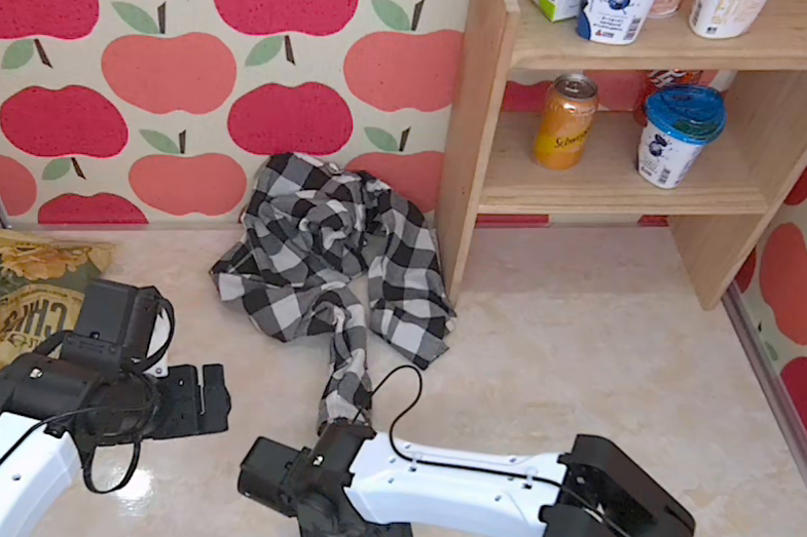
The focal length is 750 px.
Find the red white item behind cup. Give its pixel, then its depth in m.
(720, 79), 1.060 m
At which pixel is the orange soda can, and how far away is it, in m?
(567, 108), 0.933 m
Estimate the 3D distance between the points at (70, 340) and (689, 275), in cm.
96.5
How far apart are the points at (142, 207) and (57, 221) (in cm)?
15.0
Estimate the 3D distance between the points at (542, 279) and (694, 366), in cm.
24.5
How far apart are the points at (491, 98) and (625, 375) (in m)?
0.474
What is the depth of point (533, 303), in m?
1.144
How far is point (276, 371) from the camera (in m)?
1.072
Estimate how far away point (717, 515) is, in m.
0.927
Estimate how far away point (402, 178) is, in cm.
117.8
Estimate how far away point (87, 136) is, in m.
1.142
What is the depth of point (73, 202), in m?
1.240
